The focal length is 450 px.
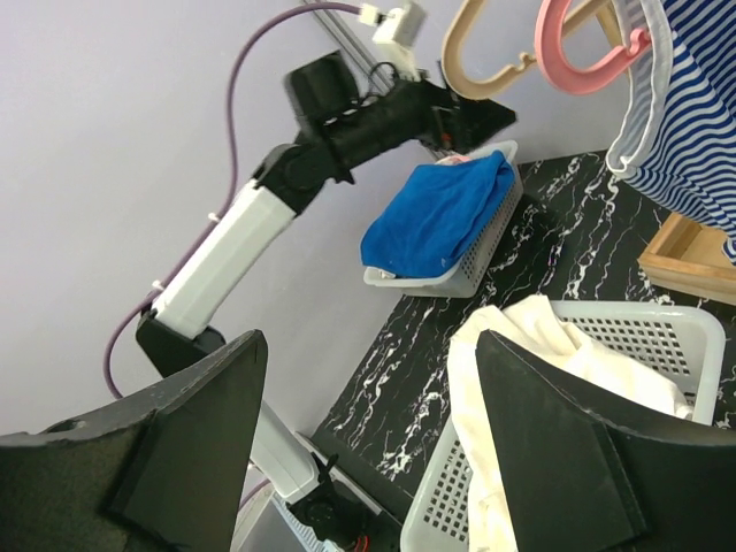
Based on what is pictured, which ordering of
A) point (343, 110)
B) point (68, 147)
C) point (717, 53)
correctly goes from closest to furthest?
point (717, 53) < point (343, 110) < point (68, 147)

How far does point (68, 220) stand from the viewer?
0.73m

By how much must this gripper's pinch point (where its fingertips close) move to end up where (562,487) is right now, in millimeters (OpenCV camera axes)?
(37, 19, -67)

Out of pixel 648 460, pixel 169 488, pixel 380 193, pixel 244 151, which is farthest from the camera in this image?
pixel 380 193

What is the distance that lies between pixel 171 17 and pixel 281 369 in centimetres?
68.8

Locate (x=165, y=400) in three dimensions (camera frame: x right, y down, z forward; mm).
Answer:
(-41, 23, 88)

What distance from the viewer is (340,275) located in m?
0.99

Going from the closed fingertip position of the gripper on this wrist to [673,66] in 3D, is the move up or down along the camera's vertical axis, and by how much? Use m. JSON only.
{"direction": "up", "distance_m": 0.159}

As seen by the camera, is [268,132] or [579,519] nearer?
[579,519]

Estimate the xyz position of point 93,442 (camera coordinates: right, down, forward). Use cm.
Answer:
(-3.8, 2.2, 6.1)

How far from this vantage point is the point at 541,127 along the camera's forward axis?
0.88 m

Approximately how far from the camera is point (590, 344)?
50.2 cm

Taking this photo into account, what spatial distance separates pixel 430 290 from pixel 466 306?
7.5cm

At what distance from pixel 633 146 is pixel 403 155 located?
0.76 metres

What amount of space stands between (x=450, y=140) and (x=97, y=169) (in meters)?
0.60

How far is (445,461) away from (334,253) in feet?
1.80

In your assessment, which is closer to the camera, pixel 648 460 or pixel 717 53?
pixel 648 460

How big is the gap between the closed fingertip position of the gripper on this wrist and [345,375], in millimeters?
857

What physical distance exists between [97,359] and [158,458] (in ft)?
2.72

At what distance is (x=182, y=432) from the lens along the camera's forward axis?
0.281 feet

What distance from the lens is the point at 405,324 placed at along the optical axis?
3.068 ft

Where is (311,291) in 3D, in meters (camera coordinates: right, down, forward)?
(-0.131, 0.022, 0.962)

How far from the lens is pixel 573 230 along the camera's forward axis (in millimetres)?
767

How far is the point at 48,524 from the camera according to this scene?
2.19 inches

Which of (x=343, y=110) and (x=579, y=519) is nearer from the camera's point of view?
(x=579, y=519)

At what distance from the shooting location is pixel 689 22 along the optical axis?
280mm

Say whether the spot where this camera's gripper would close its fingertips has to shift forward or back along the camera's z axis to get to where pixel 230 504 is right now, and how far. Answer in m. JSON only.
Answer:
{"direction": "back", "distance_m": 0.036}
